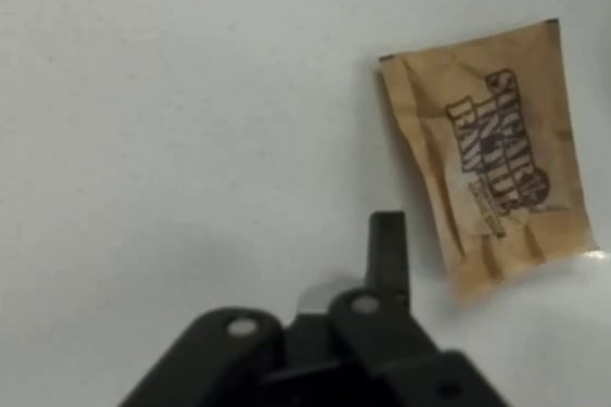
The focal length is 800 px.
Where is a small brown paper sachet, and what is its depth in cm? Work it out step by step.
Position in the image: (498, 157)
Edges: (465, 40), (518, 276)
Apparent span = sqrt((518 - 465)^2 + (276 - 40)^2) = 242 px
Real span ≈ 6.2 cm
Distance = focal length * real span / apparent span = 800 * 6.2 / 242 = 20.5 cm
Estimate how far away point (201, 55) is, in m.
0.172
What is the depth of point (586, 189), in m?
0.212
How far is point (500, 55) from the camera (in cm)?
19.7
